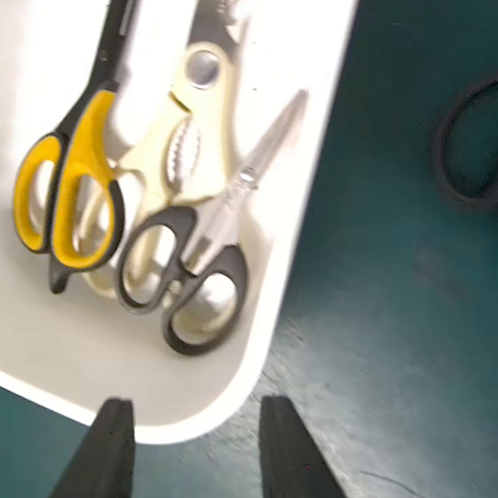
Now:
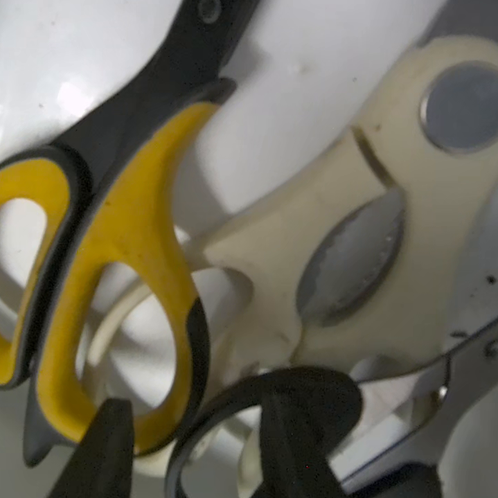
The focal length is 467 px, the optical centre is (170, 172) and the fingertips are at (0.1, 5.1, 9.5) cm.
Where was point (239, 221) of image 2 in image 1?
[133, 147]
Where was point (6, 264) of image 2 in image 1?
[38, 196]
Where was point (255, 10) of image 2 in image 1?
[122, 51]
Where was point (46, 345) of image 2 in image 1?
[55, 223]
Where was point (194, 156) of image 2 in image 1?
[109, 122]
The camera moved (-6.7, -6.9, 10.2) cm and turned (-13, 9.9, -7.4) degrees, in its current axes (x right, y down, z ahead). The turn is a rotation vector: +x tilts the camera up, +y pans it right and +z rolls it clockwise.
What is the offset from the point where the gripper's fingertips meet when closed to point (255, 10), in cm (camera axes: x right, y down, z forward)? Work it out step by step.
In image 1: (122, 51)
Lens distortion: small
With the camera's turn undone = (122, 51) rotated by (13, -9.9, 7.4) degrees = (55, -89)
Disparity in x = 55 - 255 = -200 px
Pixels from centre = 55 - 170 = -115 px
Depth = (focal length × move right - pixels from centre × move ahead) / disparity = (467 × (-6.7) - (-115) × 10.2) / (-200) = (-3128.9 - (-1173)) / (-200) = -1955.9 / (-200) = 9.8 cm
Right of the camera ≈ 1.8 cm
Down from the camera ≈ -3.2 cm
Offset = (right, down, depth) - fingertips = (1.8, -3.2, 9.8) - (0.1, 5.1, 9.5) = (1.7, -8.3, 0.3) cm
Would closing now pinch that exact spot? no
